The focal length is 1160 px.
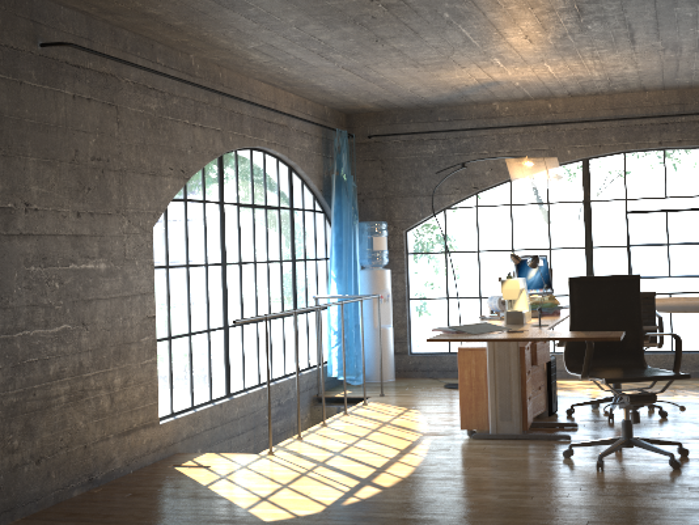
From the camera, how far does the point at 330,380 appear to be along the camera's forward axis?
1024 centimetres

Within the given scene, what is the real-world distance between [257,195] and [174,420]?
24.1 metres

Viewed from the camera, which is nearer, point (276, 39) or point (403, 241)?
point (276, 39)

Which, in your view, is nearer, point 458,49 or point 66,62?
point 66,62

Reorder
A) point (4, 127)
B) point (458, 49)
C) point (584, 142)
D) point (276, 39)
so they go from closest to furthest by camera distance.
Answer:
1. point (4, 127)
2. point (276, 39)
3. point (458, 49)
4. point (584, 142)

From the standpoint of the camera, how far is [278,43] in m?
7.20

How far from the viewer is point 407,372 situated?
10.9 metres

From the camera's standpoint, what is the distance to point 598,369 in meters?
6.60

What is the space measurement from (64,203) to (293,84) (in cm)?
344

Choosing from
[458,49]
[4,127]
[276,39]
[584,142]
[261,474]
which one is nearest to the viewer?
[4,127]

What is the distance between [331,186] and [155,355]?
398 cm

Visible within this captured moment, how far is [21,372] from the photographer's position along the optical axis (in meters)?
5.41

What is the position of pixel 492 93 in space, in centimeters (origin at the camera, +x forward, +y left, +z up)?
(996, -123, 145)

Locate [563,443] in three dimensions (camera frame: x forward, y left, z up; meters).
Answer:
(7.05, -1.29, -1.09)

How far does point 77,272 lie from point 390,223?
17.3 ft

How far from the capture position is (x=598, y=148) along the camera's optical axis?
34.1ft

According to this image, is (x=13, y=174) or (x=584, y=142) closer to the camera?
(x=13, y=174)

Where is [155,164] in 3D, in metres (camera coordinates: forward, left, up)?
(6.89, 1.17, 0.59)

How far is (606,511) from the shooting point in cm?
523

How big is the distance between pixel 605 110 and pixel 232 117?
382 centimetres

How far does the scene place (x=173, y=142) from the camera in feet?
23.5

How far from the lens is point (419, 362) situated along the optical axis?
10855 mm

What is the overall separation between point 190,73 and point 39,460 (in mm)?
2927
